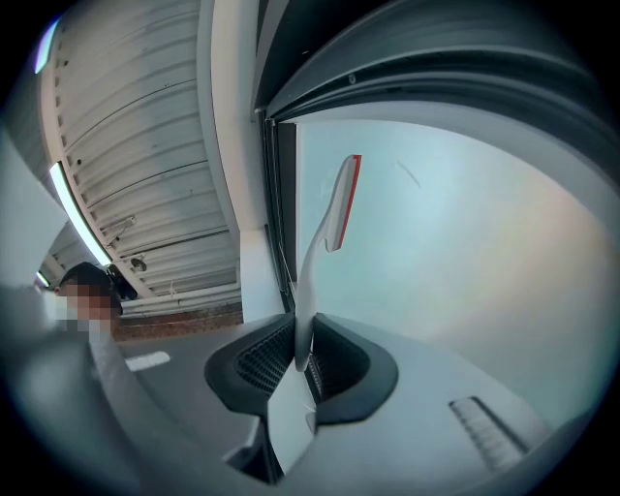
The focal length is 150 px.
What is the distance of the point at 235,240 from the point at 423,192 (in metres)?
1.469

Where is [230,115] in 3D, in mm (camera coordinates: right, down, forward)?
(-459, -753, 642)

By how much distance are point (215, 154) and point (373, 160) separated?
1062 mm

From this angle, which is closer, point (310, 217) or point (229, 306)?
point (310, 217)

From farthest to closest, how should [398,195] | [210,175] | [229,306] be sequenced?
[229,306] → [210,175] → [398,195]

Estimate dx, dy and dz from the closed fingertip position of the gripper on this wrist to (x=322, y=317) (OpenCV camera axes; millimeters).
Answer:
(17, -1, -12)

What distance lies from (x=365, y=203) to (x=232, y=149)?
0.980 metres

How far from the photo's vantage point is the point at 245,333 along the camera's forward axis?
0.069 meters

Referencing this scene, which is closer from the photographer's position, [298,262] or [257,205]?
[298,262]

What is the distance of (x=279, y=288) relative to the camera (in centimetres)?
81.4

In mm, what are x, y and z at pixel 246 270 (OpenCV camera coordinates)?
(-406, 188, 921)

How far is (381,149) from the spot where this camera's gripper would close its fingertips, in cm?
17.4

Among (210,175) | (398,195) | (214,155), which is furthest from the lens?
(210,175)

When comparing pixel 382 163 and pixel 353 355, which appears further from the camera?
pixel 382 163

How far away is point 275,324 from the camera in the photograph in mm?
85

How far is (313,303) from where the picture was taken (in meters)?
0.101

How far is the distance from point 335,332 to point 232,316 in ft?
6.485

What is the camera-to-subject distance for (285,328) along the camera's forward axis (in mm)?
86

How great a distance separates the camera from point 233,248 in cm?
154.9

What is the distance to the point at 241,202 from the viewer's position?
3.452ft

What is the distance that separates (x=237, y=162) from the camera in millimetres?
845

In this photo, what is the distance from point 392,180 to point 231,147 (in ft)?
3.334

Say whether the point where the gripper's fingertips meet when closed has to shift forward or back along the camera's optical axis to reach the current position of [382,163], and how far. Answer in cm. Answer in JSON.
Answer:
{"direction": "forward", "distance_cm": 2.7}

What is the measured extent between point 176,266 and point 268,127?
6.374ft

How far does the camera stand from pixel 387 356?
5.2 cm

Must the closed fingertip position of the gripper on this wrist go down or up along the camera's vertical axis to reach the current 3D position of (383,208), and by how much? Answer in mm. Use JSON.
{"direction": "up", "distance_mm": 92}

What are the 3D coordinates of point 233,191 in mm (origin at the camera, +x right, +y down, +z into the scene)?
(-539, -375, 972)
